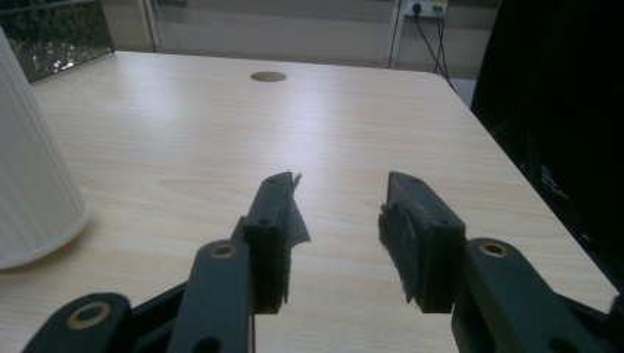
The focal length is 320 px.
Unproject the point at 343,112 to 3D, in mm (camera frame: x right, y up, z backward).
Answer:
(36, 72, -359)

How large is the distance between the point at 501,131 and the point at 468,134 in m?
1.025

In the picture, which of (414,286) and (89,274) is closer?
(414,286)

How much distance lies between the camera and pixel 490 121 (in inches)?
49.65

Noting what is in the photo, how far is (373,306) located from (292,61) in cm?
157.4

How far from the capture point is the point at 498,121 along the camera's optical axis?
124.4cm

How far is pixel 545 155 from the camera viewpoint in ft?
3.627

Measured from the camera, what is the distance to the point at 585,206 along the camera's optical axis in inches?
37.82

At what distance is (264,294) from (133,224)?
0.153m

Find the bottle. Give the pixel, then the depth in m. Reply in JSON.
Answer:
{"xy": [30, 162], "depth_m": 0.139}

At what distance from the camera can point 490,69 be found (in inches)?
46.33

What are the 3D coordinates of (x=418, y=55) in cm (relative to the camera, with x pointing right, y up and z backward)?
(51.3, 58.0, -152.2)

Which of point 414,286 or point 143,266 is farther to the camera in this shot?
point 143,266

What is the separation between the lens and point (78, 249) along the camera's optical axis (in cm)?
17.6

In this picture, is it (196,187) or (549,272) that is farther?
(196,187)

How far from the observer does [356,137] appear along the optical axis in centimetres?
30.9

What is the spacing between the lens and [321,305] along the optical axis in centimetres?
15.7

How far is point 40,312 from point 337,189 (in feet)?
0.585
